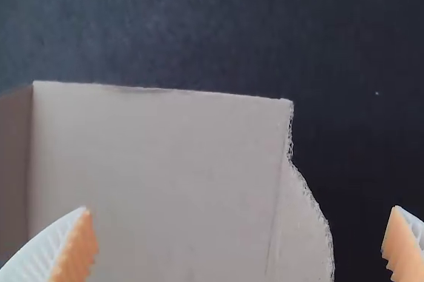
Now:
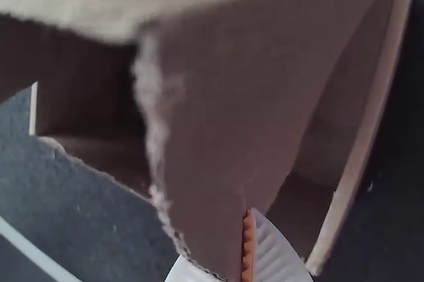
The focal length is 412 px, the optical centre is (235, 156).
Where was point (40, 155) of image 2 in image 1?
out of view
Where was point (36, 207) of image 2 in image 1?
out of view
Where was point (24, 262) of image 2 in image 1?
out of view
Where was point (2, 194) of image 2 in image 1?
out of view
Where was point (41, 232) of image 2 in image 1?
out of view
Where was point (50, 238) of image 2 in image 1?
out of view
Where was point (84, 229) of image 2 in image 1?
out of view
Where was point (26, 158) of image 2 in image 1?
out of view
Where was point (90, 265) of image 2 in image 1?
out of view
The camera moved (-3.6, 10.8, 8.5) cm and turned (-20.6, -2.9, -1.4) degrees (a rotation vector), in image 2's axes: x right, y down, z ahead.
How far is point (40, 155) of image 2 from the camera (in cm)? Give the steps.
Match in image 1: out of view, so can't triangulate
Depth by eye ≈ 34.7 cm
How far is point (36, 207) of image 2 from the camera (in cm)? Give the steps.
Match in image 1: out of view, so can't triangulate
Depth by eye ≈ 37.0 cm
